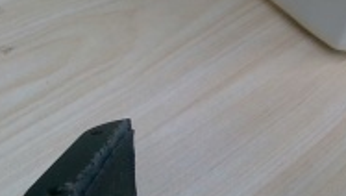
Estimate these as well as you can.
Which is closer: pixel (102, 0), pixel (328, 86)?
Pixel (328, 86) is nearer the lens.
Which is closer: pixel (167, 28), pixel (139, 108)?
Pixel (139, 108) is nearer the lens.
Give the depth of pixel (304, 2) relative to the camera. (Unit: millimetres)
About 182 mm from the camera.
Camera distance of pixel (154, 102), in millimetres?
Close to 170 mm.
how far away is pixel (293, 115) from the camera in this shot
(Unit: millimetres)
Looks like 165 mm.
How far is pixel (102, 0) to pixel (167, 28), in millimetres?
Roughly 37 mm in a straight line.
